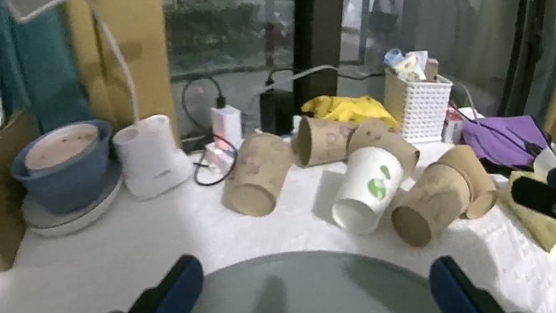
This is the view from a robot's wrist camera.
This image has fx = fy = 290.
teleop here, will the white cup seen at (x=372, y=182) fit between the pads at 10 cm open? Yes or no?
Yes.
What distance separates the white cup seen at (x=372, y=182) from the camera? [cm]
30.1 cm.
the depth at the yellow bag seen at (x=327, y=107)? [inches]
18.2 in.
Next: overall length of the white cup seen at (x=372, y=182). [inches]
4.0 in.
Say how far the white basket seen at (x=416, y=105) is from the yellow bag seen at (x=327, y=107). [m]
0.151 m.
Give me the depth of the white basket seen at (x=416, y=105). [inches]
18.0 in.
